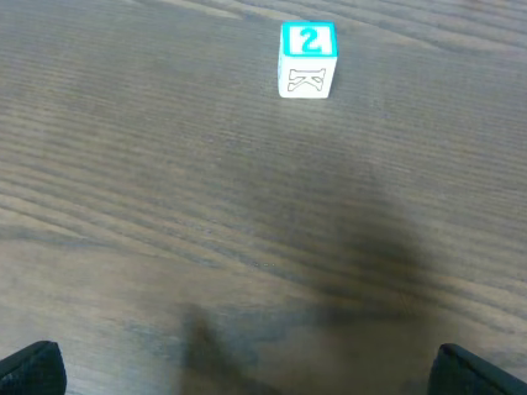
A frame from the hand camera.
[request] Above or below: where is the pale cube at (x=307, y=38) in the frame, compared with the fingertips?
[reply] above
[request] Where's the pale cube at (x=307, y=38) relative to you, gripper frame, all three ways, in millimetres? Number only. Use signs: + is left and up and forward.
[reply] [-35, 66, 169]
